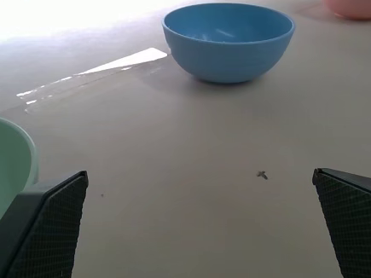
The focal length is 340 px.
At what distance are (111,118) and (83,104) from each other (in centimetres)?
4.1

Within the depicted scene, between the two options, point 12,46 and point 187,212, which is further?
point 12,46

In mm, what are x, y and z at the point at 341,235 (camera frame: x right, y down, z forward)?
(42, 26, 91)

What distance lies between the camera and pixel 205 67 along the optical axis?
0.307 m

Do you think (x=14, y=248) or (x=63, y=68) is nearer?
(x=14, y=248)

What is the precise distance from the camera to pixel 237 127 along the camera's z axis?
29.2 cm

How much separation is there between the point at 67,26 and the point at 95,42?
0.094m

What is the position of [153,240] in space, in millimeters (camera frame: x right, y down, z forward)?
(-18, 58, 192)

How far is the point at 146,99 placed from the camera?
1.100 ft

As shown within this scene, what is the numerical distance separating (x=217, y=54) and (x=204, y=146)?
0.082m

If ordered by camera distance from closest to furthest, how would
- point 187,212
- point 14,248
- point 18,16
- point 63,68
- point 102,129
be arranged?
point 14,248 → point 187,212 → point 102,129 → point 63,68 → point 18,16

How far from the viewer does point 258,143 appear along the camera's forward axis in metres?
0.271

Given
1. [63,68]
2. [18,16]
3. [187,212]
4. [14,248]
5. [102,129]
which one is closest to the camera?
[14,248]

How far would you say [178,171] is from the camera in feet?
0.801

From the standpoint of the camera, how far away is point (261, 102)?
1.073 ft

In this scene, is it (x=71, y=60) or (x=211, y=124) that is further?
(x=71, y=60)

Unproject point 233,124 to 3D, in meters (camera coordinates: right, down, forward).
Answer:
(0.041, -0.013, 0.297)

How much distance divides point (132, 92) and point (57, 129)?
0.089 m

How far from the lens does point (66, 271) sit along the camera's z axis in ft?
0.266

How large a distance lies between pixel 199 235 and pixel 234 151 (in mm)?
87

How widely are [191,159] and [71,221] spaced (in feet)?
0.572

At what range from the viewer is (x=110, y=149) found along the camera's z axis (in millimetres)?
269

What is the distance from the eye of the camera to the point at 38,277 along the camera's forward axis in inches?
2.57
